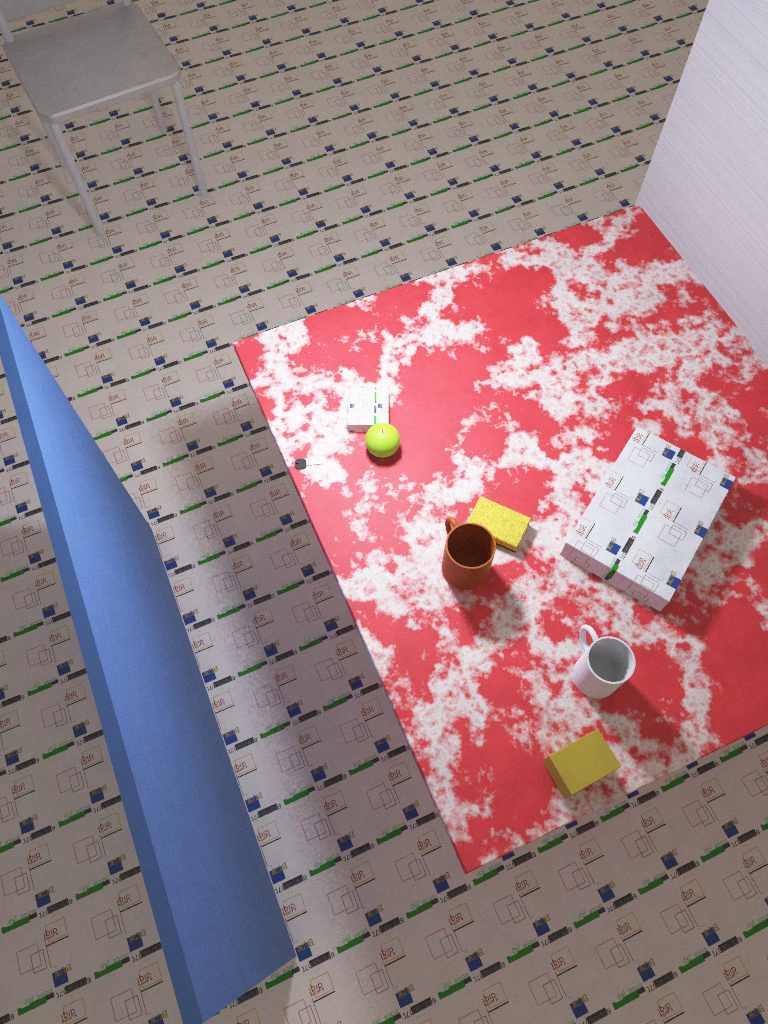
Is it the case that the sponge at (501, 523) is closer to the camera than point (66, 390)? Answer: yes
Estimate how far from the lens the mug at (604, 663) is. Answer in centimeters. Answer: 133 cm
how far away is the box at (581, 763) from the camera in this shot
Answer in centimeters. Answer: 121 cm
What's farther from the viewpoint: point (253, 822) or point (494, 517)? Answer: point (253, 822)
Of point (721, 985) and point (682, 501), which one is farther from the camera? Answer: point (721, 985)
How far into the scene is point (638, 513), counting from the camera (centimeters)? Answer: 140 cm
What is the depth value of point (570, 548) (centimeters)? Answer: 138 cm
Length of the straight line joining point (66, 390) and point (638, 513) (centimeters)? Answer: 176 cm
